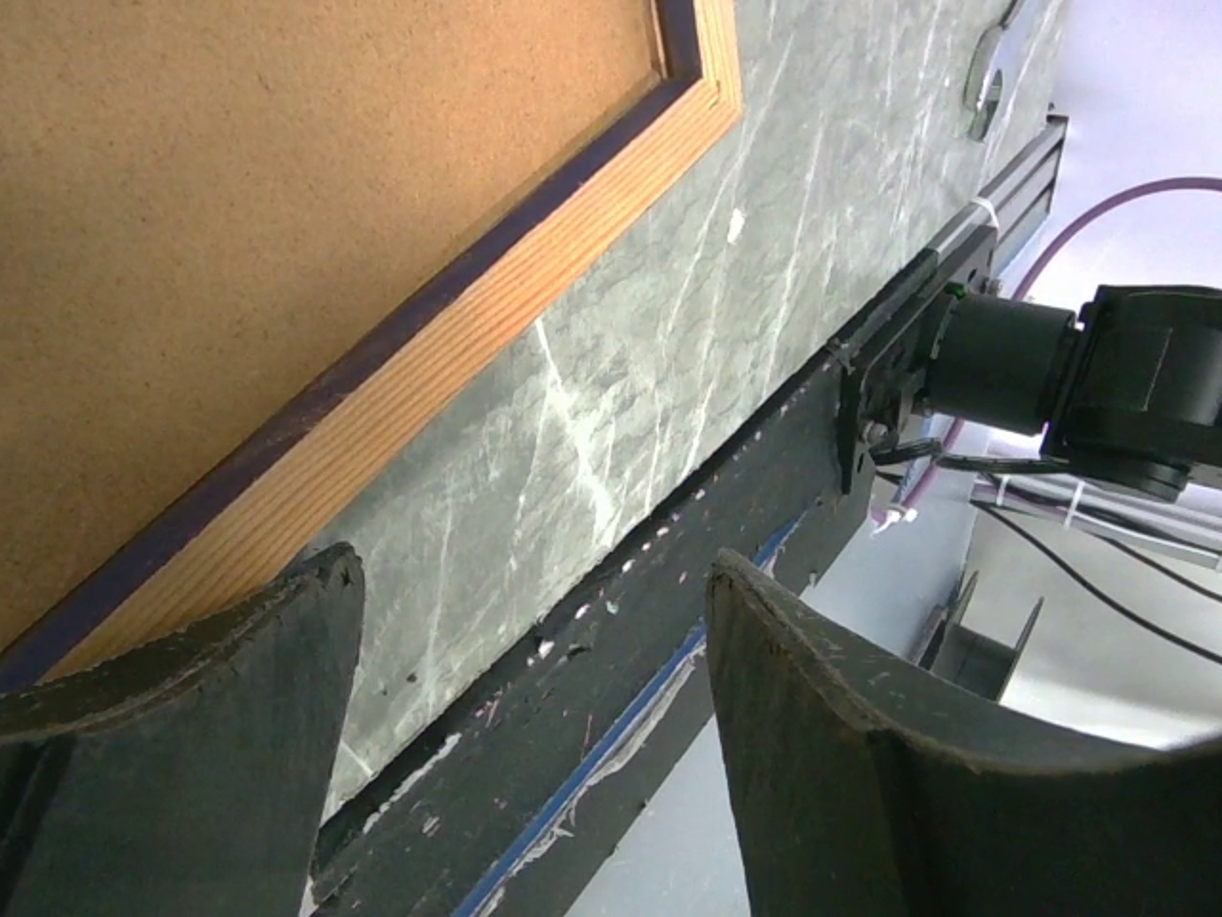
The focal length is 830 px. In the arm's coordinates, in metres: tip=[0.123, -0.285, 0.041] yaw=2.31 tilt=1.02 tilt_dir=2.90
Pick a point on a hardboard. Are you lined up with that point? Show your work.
Hardboard: at (109, 201)
Going straight down, the gripper lands at: (407, 511)
Offset right in the image: about -0.053 m
Offset up in the image: about 0.064 m
Image right, in the arm's axes = (cos(yaw), sin(yaw)) = (cos(2.31), sin(2.31)) = (-0.674, 0.739)
Image up, in the arm's axes = (-sin(yaw), cos(yaw)) = (-0.739, -0.674)
Move = offset right * image right + offset up * image up = -0.053 * (-0.674, 0.739) + 0.064 * (-0.739, -0.674) = (-0.012, -0.082) m
Goal = tip + move = (0.123, -0.285) + (-0.012, -0.082) = (0.111, -0.367) m
Length of the move = sqrt((-0.012)^2 + (-0.082)^2) = 0.083 m
Lined up (within 0.02 m)? 0.083 >= 0.02, so no
